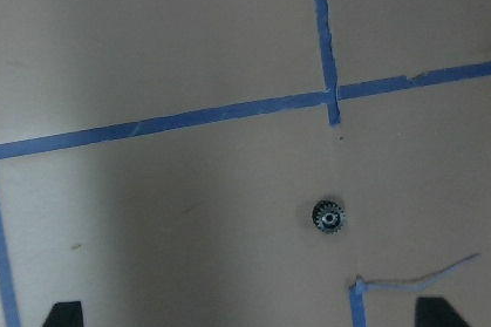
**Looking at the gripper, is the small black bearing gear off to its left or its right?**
Compared with the jaws, the small black bearing gear is off to the right.

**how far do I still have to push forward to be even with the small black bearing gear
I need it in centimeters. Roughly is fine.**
The remaining forward travel before the fingers are even with the small black bearing gear is 22 cm.

